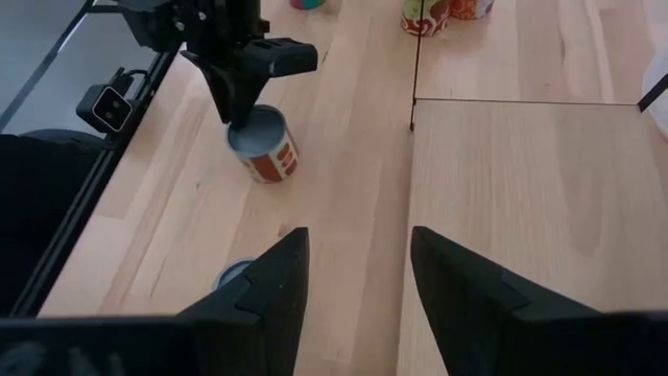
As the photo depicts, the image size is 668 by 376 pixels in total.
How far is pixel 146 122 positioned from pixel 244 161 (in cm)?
20.4

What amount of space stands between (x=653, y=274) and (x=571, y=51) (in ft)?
0.906

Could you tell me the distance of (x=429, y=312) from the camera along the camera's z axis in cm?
9.3

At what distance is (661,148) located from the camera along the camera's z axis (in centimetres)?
27.5

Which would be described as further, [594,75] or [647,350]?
[594,75]

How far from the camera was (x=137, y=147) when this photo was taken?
1.395 feet

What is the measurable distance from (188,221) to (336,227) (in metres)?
0.163

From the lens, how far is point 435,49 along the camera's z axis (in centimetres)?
42.3

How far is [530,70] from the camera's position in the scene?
38.7cm

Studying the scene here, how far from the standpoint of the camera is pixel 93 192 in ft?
1.311

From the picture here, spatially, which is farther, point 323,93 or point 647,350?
point 323,93

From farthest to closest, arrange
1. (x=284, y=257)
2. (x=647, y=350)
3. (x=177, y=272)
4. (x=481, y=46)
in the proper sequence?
(x=481, y=46)
(x=177, y=272)
(x=284, y=257)
(x=647, y=350)

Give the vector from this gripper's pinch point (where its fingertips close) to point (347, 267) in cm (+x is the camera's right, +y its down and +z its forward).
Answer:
(0.3, 5.5, 20.3)

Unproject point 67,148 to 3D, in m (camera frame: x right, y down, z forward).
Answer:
(-0.461, -0.068, 0.583)

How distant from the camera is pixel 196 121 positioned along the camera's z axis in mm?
430

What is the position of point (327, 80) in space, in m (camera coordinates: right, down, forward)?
(-0.007, -0.134, 0.427)

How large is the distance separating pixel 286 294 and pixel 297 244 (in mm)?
19

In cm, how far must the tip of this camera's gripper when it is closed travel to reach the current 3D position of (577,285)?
20.6

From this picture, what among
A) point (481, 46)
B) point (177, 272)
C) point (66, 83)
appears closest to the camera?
point (177, 272)

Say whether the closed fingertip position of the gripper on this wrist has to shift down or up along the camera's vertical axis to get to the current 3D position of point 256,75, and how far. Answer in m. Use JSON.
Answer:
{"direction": "up", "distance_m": 0.110}

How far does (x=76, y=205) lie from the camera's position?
1.295 feet

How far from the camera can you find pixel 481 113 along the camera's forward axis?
315 millimetres

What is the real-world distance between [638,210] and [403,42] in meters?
0.309

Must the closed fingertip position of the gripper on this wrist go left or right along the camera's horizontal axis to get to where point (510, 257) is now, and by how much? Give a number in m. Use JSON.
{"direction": "right", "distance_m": 0.119}

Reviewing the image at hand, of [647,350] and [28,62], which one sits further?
[28,62]

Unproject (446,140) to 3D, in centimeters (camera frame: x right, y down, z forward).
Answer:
(10.3, -4.3, 30.6)

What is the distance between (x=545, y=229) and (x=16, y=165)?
2.481ft
